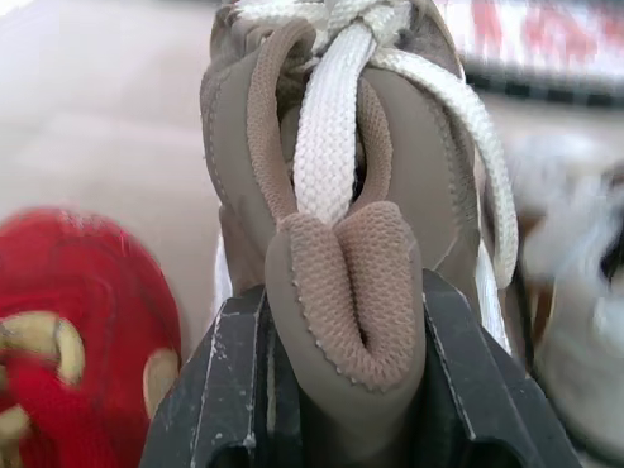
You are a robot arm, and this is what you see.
please estimate depth for the surface at (205, 406)
Write numbers in words.
six centimetres

Am I right that the surface at (432, 185) is closer to the camera than the surface at (506, 266), or not? Yes or no?
yes

Give me the direct distance from the surface at (306, 363) to the surface at (506, 266). Write numbers in words.
eight centimetres

Does the surface at (185, 421) appear deeper in the image than the surface at (547, 87)? Yes or no?
no

How much farther into the scene does the surface at (84, 158) lie than the surface at (306, 363)? Write numbers in words.
nineteen centimetres

